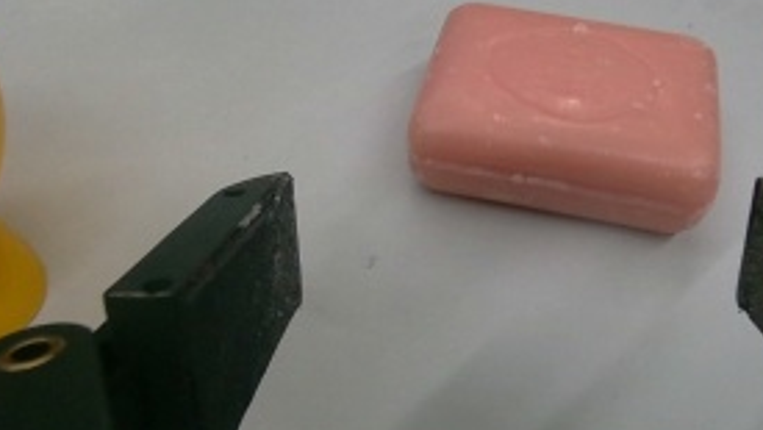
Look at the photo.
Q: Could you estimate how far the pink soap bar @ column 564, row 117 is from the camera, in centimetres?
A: Close to 14.7cm.
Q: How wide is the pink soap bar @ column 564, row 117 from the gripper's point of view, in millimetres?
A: That'd be about 74mm.
